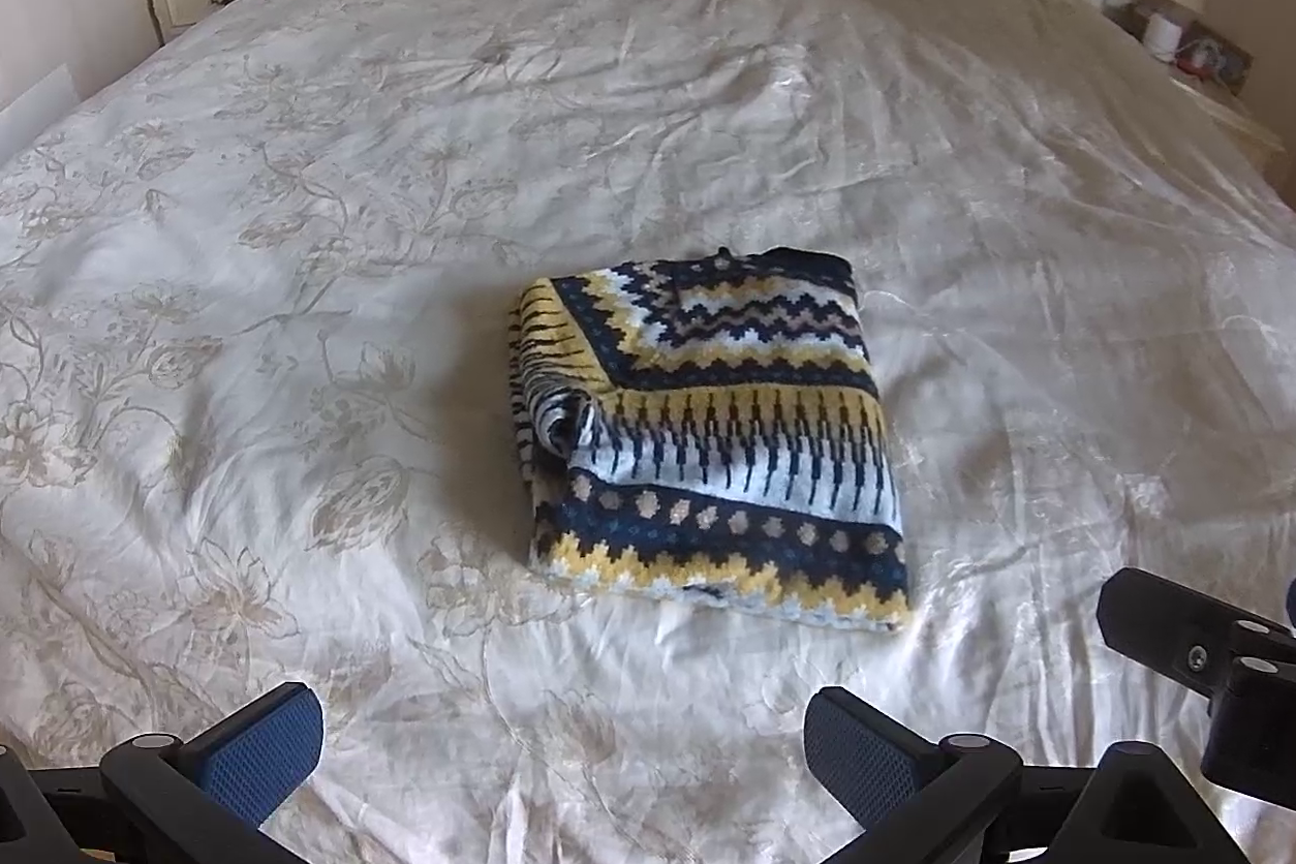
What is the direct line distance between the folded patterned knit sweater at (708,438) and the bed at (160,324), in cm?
38.3cm
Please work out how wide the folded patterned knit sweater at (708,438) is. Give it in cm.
20.2cm
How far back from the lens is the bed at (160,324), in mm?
478mm
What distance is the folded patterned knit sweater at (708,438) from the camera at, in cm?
39.2cm
